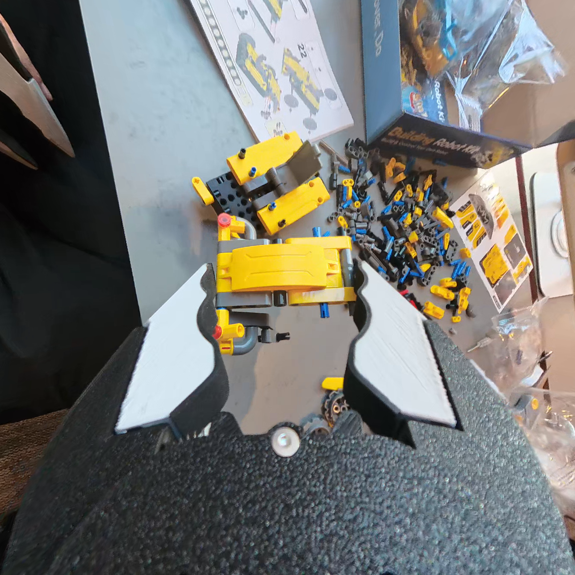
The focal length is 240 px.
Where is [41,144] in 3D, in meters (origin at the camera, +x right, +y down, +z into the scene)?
(-0.297, -0.173, 0.291)

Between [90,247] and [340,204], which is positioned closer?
[340,204]

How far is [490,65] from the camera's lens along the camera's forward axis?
31.0 cm

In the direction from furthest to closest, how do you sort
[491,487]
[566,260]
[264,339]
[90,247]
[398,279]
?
1. [566,260]
2. [90,247]
3. [398,279]
4. [264,339]
5. [491,487]

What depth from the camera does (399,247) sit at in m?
0.307

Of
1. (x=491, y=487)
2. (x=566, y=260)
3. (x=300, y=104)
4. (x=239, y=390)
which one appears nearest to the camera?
(x=491, y=487)

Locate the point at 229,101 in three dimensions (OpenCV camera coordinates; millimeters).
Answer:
(-56, -179, 233)

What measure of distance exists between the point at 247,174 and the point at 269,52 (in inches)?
5.74

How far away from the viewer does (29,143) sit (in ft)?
0.927

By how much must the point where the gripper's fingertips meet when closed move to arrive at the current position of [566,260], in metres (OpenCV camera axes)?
(0.523, -0.036, 0.299)

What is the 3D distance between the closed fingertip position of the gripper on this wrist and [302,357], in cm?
13.7

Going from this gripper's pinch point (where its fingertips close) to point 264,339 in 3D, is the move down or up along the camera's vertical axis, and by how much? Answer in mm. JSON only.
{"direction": "down", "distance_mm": 48}

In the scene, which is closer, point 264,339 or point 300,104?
point 264,339

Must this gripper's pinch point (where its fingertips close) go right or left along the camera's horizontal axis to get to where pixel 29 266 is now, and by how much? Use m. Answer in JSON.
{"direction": "left", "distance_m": 0.267}

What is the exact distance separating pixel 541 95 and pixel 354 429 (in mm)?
505

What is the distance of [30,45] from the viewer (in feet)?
0.932

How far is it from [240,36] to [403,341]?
308mm

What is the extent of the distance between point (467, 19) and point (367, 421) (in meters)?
0.437

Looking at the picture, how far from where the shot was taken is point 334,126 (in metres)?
0.275

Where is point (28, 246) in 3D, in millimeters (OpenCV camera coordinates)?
(-277, -44, 258)

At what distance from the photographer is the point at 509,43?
0.303m

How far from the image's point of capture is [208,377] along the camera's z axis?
6.9cm

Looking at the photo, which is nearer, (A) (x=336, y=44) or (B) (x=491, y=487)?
(B) (x=491, y=487)

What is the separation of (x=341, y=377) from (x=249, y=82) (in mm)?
321

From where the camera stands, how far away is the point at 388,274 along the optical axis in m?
0.296

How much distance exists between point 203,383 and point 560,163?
0.540m

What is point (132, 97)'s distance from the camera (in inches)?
7.97
